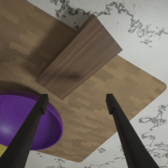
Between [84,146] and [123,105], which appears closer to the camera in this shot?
[123,105]

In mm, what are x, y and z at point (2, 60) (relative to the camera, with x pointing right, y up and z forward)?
(-131, 37, 185)

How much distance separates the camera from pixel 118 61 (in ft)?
0.628

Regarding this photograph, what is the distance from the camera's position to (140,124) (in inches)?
10.95

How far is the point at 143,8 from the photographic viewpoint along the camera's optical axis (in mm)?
155

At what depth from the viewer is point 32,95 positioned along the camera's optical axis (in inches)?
7.16

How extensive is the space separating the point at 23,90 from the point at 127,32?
199mm

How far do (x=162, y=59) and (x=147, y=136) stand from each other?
20.7cm

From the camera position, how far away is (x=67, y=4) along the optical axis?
149 millimetres

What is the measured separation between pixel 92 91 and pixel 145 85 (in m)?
0.095

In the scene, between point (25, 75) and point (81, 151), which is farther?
point (81, 151)

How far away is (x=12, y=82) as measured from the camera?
20.7 cm

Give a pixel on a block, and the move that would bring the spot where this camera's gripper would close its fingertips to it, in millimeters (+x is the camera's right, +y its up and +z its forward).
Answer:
[78, 58], offset (1, 44, 20)

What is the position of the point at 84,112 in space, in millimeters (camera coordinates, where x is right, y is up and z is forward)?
(2, -62, 253)

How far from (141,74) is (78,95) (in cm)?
11.7

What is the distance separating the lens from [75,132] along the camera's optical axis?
0.950 ft

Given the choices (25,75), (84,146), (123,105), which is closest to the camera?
(25,75)

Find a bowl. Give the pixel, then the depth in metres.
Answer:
(12,115), 0.246 metres

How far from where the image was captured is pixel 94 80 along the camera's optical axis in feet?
0.689
